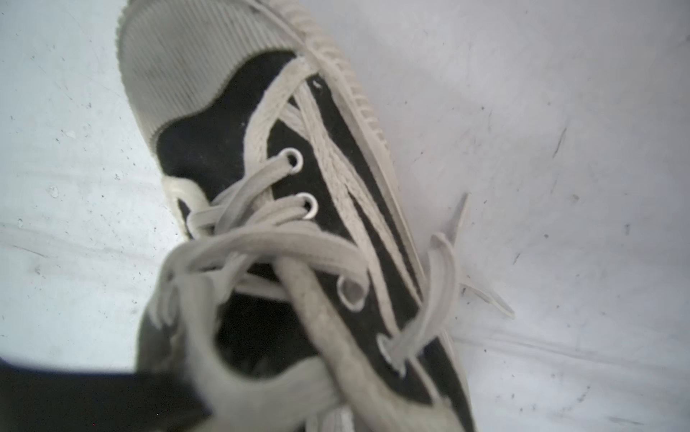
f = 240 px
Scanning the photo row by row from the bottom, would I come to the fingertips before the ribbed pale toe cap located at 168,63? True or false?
true
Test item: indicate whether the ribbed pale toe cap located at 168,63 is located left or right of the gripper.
left
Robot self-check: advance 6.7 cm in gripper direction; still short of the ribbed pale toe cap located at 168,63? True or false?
false
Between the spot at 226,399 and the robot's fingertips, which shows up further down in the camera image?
the spot at 226,399
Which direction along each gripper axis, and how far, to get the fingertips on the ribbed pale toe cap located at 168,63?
left: 6.2 cm, then up: 9.5 cm, then forward: 3.8 cm
